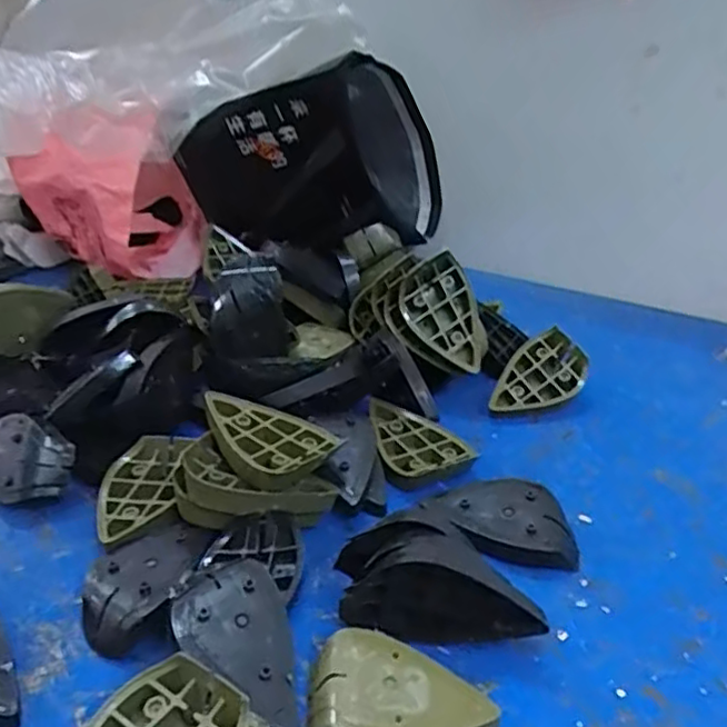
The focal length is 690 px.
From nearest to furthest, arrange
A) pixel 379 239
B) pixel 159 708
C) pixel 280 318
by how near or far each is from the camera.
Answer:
pixel 159 708 → pixel 280 318 → pixel 379 239

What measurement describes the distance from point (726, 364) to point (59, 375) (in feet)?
2.455

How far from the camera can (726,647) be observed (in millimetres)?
496

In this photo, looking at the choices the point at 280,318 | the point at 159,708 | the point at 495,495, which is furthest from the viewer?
the point at 280,318

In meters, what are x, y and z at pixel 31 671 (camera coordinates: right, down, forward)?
(-0.226, 0.210, 0.467)

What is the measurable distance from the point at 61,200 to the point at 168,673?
65.3cm

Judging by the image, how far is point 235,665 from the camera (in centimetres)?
43.9

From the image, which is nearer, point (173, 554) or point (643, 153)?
point (173, 554)

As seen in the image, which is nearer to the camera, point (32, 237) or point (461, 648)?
point (461, 648)

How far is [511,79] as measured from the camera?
95.0cm

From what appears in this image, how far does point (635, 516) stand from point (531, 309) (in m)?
0.382

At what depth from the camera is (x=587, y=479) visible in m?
0.652

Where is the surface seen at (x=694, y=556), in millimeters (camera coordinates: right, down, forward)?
(274, 160, 568)

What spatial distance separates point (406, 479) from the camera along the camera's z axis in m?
0.631

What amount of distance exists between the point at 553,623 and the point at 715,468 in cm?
27.0

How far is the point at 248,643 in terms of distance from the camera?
453 mm

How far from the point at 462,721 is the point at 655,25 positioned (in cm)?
80.3

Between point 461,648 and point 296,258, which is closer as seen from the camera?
point 461,648

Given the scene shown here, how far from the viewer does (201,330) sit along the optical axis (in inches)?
29.18

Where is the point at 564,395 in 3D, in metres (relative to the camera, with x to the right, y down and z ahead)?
(0.214, 0.034, 0.733)

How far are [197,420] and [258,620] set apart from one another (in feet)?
0.866

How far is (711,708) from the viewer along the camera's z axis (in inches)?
18.01

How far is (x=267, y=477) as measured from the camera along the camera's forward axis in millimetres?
557
